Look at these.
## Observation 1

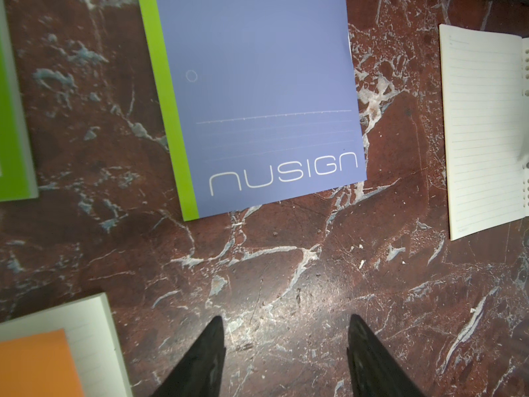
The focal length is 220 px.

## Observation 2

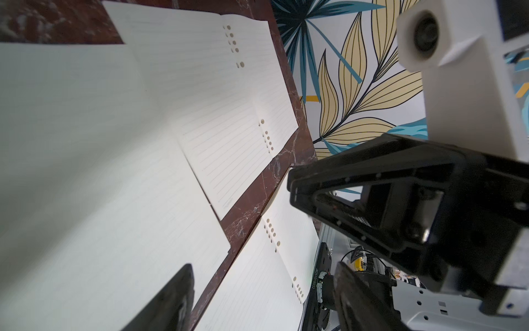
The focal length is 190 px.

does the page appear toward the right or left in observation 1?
right

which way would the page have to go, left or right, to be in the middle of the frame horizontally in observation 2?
right

